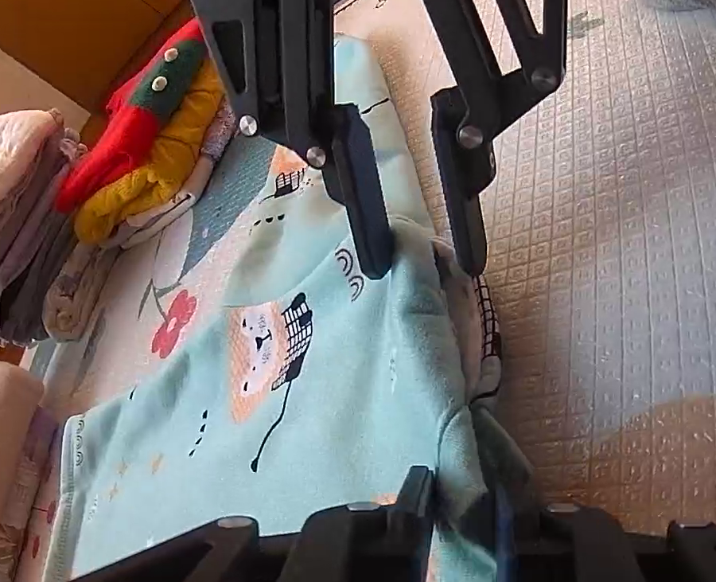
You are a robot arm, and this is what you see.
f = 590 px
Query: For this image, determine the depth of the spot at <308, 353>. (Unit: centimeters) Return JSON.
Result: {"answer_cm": 25.0}
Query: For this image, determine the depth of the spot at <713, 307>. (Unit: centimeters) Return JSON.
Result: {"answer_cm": 14.5}
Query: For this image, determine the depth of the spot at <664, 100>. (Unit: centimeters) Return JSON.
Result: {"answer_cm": 19.8}
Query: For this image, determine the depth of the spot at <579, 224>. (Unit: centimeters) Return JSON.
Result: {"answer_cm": 19.8}
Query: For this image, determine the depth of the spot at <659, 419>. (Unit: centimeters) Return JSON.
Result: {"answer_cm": 14.1}
